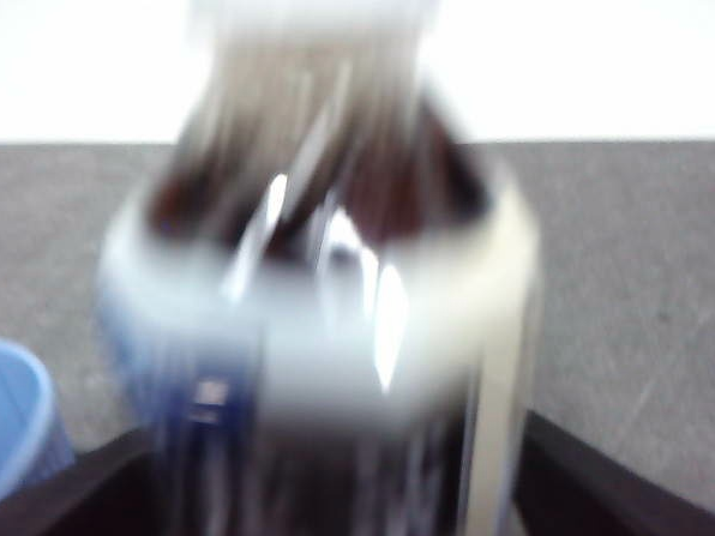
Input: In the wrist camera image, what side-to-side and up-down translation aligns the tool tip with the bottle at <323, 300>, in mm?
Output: left 7, up 12
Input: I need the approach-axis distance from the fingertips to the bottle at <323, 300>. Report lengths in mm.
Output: 39
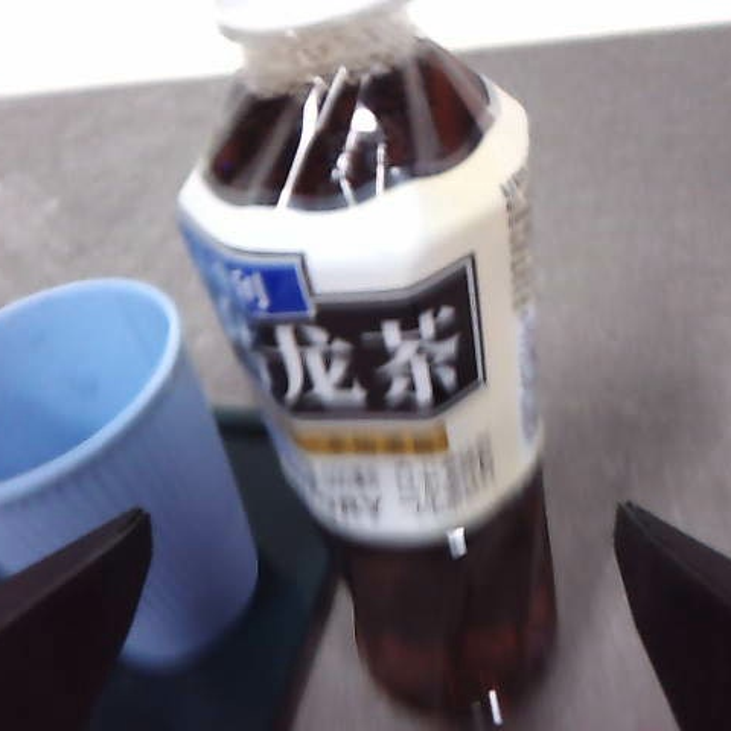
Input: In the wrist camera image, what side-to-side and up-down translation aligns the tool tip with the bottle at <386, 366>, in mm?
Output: left 0, up 34
